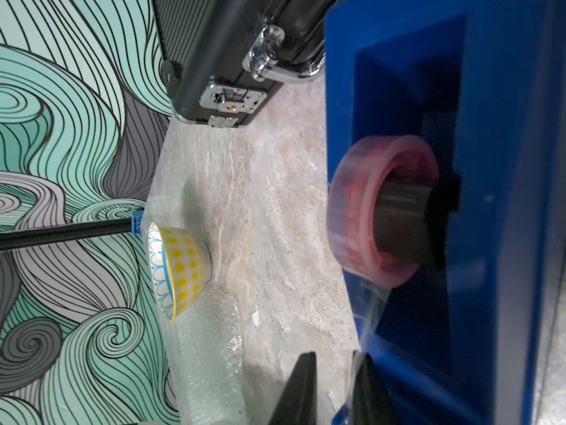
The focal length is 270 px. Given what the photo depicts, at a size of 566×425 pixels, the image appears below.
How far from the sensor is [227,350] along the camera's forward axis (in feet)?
1.17

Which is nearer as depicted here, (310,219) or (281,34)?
(281,34)

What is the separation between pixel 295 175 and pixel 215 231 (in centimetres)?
17.1

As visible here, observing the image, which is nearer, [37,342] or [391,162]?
[391,162]

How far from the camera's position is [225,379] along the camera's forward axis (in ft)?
1.21

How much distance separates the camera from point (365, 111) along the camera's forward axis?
7.9cm

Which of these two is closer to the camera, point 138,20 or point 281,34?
point 281,34

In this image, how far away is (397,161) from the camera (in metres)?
0.07

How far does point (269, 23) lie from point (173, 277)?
0.934 ft

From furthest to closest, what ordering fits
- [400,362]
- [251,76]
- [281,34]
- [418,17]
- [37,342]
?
[37,342], [251,76], [281,34], [400,362], [418,17]

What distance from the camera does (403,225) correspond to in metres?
0.06

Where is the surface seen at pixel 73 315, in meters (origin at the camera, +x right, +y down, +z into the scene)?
(-0.502, 0.236, 0.762)

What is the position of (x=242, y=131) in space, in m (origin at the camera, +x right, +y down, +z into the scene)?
(-0.038, -0.075, 0.281)

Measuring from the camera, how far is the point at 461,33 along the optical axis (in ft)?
0.19

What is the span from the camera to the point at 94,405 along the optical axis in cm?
71.8

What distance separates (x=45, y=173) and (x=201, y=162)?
41.2 cm

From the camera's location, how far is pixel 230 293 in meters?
0.34

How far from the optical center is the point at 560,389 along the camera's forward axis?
92 mm

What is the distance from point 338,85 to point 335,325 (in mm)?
161

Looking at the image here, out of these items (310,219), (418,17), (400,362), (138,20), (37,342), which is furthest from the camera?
(37,342)

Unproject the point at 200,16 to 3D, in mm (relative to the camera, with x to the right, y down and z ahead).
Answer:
(-47, -107, 171)

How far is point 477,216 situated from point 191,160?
39.8 cm

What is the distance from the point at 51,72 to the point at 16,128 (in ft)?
0.43
